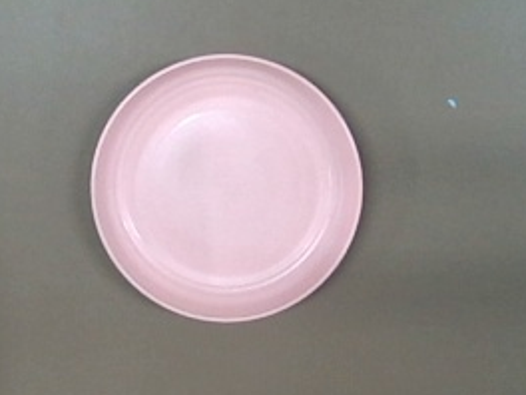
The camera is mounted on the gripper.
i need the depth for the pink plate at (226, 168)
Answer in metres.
0.585 m.

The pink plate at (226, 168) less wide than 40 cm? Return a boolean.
True

